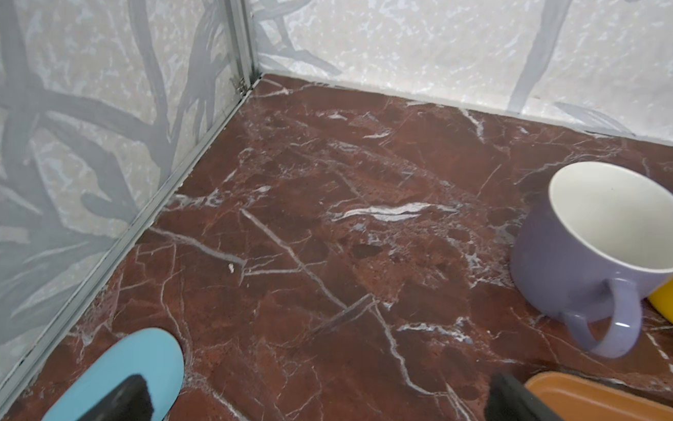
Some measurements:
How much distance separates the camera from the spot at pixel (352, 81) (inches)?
Around 20.0 inches.
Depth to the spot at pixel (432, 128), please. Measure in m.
It's about 0.425 meters away.
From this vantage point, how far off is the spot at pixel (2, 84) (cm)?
23.7 centimeters.
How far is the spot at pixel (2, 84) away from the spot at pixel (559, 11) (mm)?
It comes to 527 millimeters.
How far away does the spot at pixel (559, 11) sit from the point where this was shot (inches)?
It's roughly 15.2 inches from the lens.
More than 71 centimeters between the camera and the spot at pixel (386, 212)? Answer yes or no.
no
